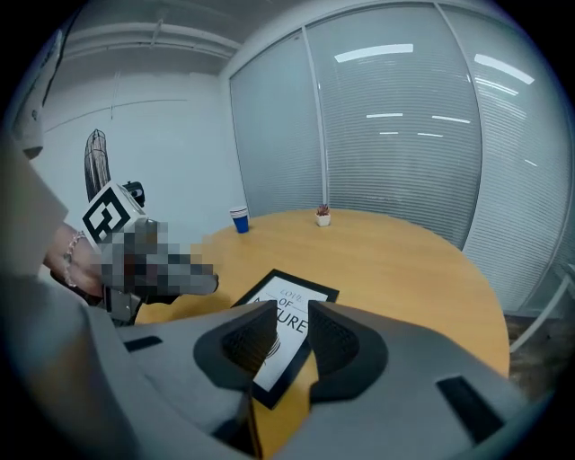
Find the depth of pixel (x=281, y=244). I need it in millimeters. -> about 431 millimeters
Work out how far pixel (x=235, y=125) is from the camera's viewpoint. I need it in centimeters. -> about 129.9 centimeters
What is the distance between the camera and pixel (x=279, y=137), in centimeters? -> about 106.9 centimeters
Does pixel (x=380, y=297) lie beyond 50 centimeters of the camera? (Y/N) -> N
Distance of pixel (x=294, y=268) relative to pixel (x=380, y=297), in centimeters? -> about 19.5 centimeters
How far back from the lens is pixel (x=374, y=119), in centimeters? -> about 62.0 centimeters
